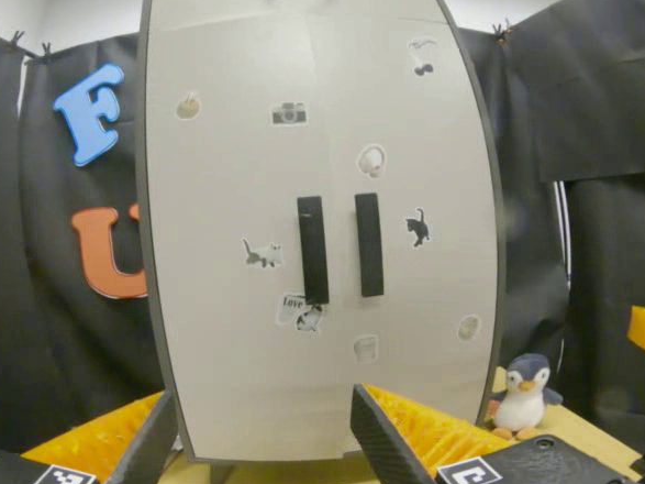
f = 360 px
> Which lies at the greater depth: the penguin toy at x=523, y=395 or the cabinet at x=320, y=211?
Probably the penguin toy.
> Report the depth value at the point at x=402, y=466. Use mm.
It's 85 mm away.
> What's the camera's distance to the point at x=91, y=411? Use mm.
It's 858 mm away.
> Verify: the point at x=501, y=79 has smaller depth from the camera than the point at x=420, y=450.
Nope
